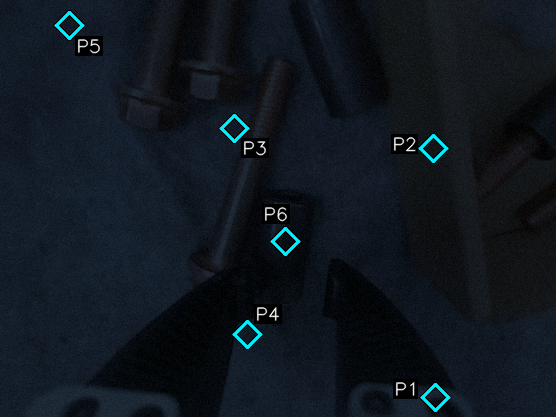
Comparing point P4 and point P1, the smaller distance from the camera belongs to point P1.
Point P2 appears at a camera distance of 100 millimetres.
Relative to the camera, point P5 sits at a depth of 113 millimetres.
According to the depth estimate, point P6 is 121 millimetres from the camera.
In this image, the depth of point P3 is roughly 126 millimetres.
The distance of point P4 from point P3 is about 74 millimetres.
